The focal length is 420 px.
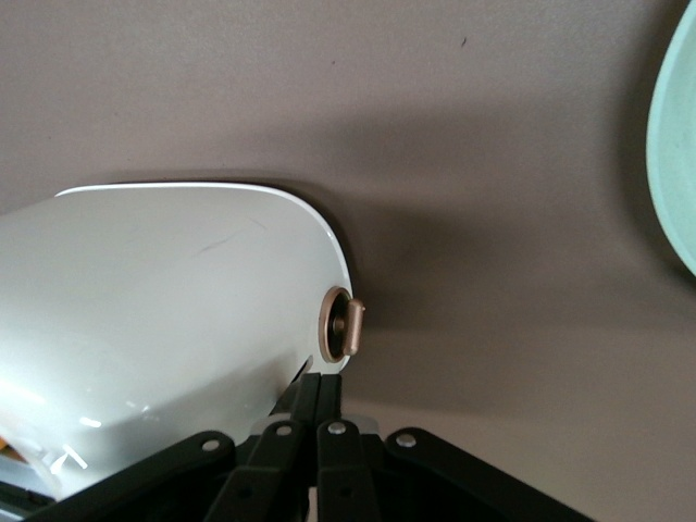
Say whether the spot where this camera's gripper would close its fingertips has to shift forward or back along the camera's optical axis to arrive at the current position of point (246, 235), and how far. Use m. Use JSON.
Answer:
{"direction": "forward", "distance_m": 0.029}

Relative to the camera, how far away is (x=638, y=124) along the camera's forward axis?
0.561 feet

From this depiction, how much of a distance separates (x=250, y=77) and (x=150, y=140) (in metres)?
0.082

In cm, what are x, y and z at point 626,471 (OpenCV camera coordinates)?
(16.3, 12.4, 24.6)

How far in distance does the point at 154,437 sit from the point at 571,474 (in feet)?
0.832

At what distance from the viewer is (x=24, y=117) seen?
0.279 m

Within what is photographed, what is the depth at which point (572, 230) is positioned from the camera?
0.649ft

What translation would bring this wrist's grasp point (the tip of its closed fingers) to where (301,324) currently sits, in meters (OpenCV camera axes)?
(-0.013, -0.026, 0.030)

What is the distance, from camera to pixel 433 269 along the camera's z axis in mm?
230

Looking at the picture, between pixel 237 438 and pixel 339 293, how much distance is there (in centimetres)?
9.5

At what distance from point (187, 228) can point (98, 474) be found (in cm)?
9.6

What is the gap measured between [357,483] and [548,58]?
0.575ft

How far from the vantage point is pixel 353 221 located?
233 millimetres

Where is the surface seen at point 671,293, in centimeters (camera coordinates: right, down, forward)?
(15.0, 1.5, 19.5)

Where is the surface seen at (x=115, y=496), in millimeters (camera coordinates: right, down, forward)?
(-51, 50, 89)

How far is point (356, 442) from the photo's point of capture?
4.16 inches

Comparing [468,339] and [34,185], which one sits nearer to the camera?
[468,339]

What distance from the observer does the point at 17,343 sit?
0.119 meters

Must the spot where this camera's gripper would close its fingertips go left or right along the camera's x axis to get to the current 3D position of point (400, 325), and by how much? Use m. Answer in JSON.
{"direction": "right", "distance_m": 0.039}

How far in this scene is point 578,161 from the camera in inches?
7.27

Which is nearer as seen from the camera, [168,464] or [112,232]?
[168,464]

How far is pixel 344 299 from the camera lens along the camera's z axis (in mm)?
228

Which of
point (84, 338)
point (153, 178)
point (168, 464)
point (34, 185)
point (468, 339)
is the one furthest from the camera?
point (34, 185)

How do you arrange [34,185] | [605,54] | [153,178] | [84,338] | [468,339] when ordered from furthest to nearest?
[34,185] > [153,178] > [468,339] > [605,54] > [84,338]

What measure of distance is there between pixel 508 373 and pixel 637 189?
0.394ft

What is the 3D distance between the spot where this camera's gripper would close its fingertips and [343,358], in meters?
0.073
